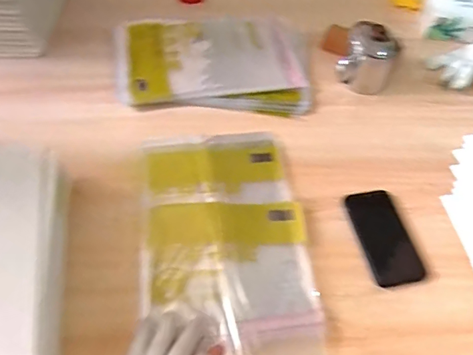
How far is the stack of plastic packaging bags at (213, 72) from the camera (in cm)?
84.7
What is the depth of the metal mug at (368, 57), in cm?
79.2
